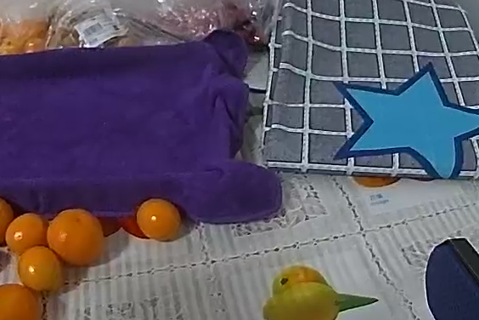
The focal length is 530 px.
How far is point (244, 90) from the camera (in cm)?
48.6
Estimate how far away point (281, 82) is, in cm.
51.3
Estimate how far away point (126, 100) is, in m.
0.538
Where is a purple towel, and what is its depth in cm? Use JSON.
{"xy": [103, 130], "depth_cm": 49.8}
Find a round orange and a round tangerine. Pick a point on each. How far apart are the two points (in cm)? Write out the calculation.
Round orange: at (75, 234), depth ≈ 35.9 cm
Round tangerine: at (36, 265), depth ≈ 33.9 cm
Gap in the image plane ≈ 3.0 cm
Depth gap = 35.9 - 33.9 = 2.0 cm
Straight-line distance = √(gap in the image plane² + depth gap²) = √(3.0² + 2.0²) = 3.6 cm
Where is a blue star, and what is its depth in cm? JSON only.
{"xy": [414, 119], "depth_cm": 46.3}
